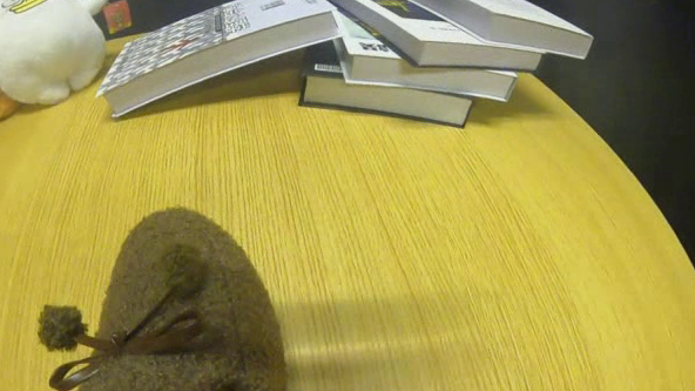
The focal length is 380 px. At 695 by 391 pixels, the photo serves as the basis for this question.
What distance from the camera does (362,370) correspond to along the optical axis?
0.623 ft

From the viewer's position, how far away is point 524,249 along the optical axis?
0.264 meters

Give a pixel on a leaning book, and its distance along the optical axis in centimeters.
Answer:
[213,45], 30.6 centimeters

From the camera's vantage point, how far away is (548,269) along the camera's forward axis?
255mm

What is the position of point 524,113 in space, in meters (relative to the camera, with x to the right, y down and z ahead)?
(0.210, -0.114, 0.398)

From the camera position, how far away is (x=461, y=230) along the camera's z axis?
268 millimetres

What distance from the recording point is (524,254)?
10.28 inches

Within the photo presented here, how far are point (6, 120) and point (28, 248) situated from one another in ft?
0.858

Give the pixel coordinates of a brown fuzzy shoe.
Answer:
(189,321)

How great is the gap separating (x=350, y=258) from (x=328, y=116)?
16.5 centimetres

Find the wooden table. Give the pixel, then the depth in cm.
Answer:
(447, 227), 26.8 cm

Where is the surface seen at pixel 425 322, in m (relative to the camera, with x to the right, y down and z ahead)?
(0.050, 0.086, 0.215)

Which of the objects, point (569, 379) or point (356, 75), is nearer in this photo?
point (569, 379)

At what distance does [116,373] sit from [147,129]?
271 mm

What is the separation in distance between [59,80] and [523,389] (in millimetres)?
556

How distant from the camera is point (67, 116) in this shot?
1.060ft

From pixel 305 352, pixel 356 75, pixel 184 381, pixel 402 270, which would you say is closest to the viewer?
pixel 184 381

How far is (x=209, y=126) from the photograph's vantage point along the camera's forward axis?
0.319m

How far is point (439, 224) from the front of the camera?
0.882ft

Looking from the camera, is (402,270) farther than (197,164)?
No
